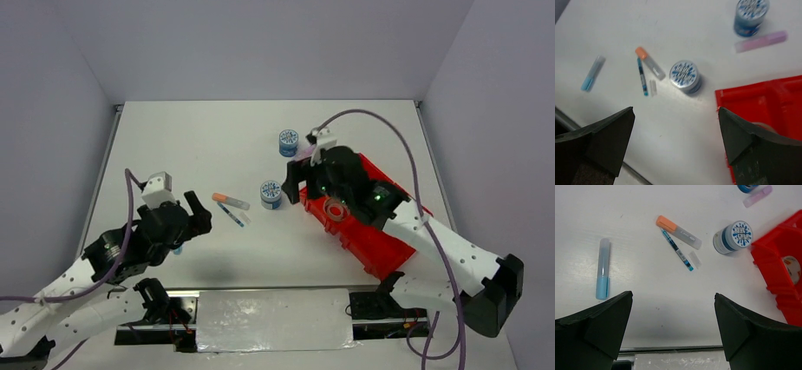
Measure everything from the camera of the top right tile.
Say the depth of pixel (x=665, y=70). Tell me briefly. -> 41.1 centimetres, roughly.
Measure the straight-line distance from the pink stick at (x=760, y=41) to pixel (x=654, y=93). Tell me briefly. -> Close to 29.3 centimetres.
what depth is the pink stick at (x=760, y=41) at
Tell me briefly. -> It's roughly 35.6 centimetres from the lens.
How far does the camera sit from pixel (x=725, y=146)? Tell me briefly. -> About 12.5 centimetres.
